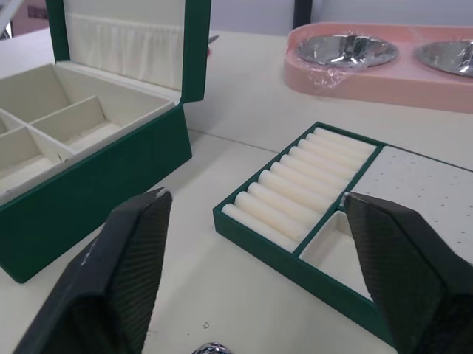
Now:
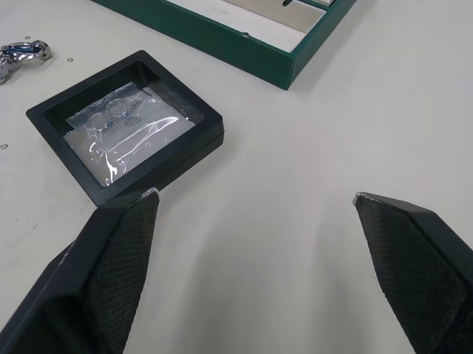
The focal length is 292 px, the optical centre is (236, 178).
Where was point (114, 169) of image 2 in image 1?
out of view
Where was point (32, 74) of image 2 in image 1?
out of view
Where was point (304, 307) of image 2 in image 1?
out of view
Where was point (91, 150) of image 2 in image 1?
out of view
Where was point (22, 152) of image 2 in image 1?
out of view
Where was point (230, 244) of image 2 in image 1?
out of view
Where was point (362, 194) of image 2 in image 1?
on the gripper
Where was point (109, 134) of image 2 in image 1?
out of view
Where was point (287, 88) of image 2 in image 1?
out of view
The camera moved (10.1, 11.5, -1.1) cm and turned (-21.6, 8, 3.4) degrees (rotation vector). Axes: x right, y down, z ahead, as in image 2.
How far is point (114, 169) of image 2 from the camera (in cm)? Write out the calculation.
Same point in image 1: out of view, so can't triangulate
Estimated depth: about 13.9 cm
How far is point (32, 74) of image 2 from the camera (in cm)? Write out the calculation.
Same point in image 1: out of view, so can't triangulate
Estimated depth: about 17.0 cm
